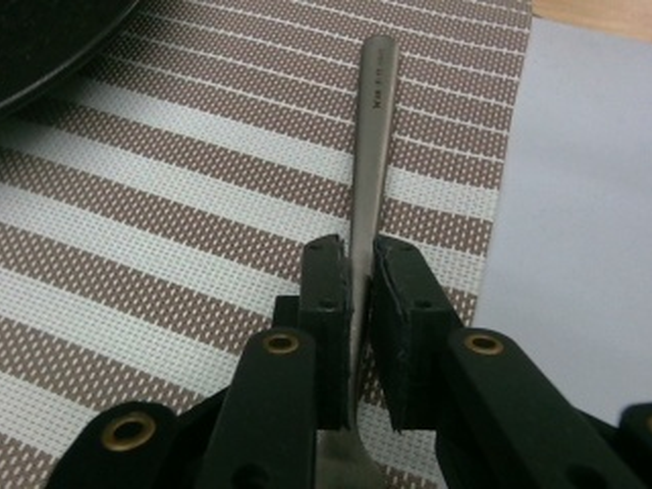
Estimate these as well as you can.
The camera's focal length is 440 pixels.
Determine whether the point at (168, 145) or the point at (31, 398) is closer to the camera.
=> The point at (31, 398).
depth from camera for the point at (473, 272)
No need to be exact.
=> 12 centimeters.
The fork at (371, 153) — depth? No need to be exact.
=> 13 centimeters.
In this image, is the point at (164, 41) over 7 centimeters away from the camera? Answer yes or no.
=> Yes.
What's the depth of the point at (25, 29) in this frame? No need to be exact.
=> 14 centimeters.
